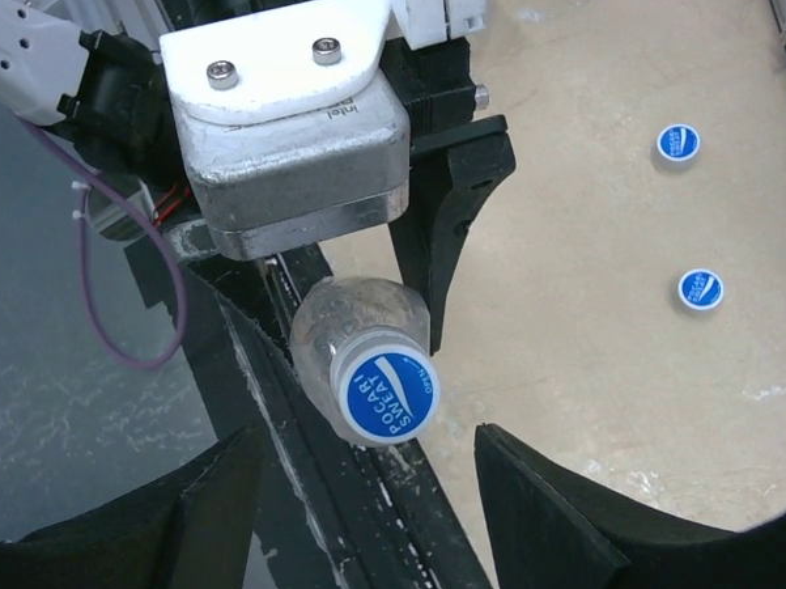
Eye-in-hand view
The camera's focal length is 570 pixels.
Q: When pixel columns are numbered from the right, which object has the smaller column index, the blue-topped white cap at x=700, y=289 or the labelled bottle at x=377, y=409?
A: The blue-topped white cap
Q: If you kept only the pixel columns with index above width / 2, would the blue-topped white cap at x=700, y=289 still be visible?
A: Yes
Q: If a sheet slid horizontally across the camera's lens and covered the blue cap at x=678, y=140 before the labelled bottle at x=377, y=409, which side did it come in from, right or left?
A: Right
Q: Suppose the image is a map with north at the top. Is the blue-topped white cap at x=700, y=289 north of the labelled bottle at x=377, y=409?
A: Yes
